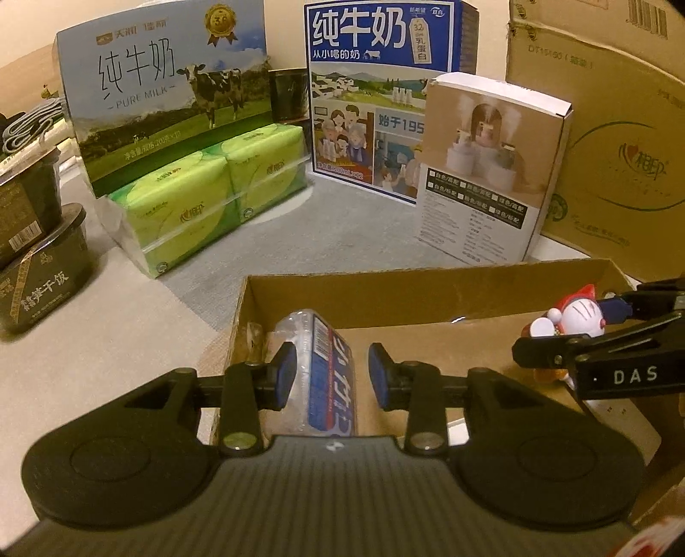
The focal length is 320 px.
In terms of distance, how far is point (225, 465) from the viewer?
5.1cm

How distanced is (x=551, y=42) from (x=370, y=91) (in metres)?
0.246

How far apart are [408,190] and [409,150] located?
5.7 centimetres

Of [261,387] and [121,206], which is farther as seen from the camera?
[121,206]

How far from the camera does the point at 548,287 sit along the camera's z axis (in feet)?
0.793

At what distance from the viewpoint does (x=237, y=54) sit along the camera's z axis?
327 mm

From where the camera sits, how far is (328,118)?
0.431m

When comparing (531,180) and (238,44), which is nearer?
(531,180)

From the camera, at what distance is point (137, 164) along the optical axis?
0.298 meters

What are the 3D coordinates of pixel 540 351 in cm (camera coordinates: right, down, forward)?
(11.4, 4.4, 14.6)

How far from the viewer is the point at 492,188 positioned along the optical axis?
26.2 centimetres

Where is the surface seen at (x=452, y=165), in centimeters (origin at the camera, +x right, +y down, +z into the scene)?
(11.3, -10.2, 28.0)

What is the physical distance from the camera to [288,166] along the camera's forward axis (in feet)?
1.348

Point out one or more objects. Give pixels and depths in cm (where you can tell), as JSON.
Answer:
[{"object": "cardboard tray", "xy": [428, 278], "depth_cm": 22.7}, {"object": "clear floss-pick case", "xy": [319, 369]}]

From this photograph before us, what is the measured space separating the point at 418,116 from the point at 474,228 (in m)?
0.158

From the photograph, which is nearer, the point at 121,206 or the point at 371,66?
the point at 121,206

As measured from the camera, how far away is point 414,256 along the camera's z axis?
338mm

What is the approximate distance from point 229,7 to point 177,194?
0.251m
